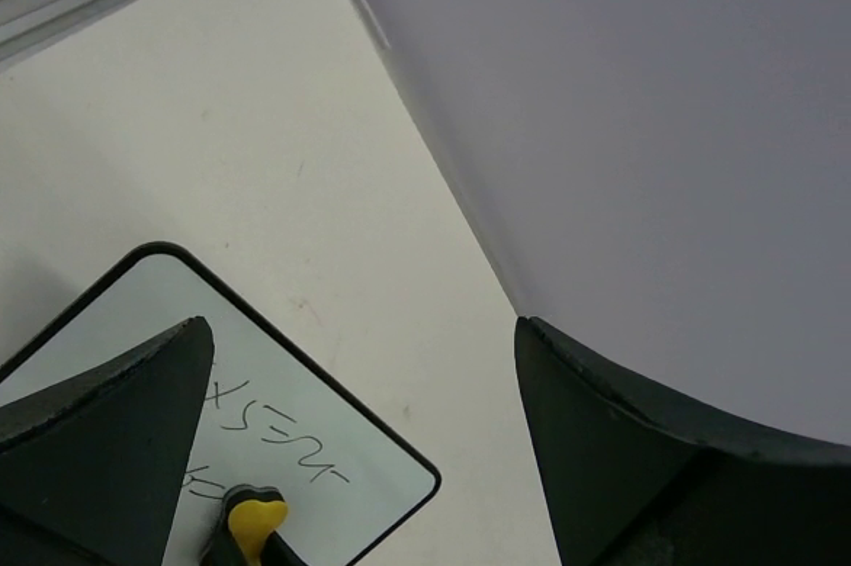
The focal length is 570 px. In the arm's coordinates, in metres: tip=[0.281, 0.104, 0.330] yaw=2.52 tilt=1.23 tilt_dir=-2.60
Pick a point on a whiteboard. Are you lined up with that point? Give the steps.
Whiteboard: at (281, 425)
Going straight down, the gripper lands at: (55, 338)
Offset right in the picture ≈ 0.125 m
Offset up in the picture ≈ -0.051 m
Picture right, in the arm's axes = (cos(yaw), sin(yaw)) = (cos(2.52), sin(2.52)) = (-0.813, 0.582)
Picture up, in the arm's axes = (-sin(yaw), cos(yaw)) = (-0.582, -0.813)
Move = offset right * picture right + offset up * picture up = 0.125 * (-0.813, 0.582) + (-0.051) * (-0.582, -0.813) = (-0.072, 0.114) m
Goal = tip + move = (0.281, 0.104) + (-0.072, 0.114) = (0.209, 0.218) m
Length of the move = sqrt((-0.072)^2 + 0.114^2) = 0.135 m
Lined up (within 0.02 m)? 0.135 >= 0.02, so no
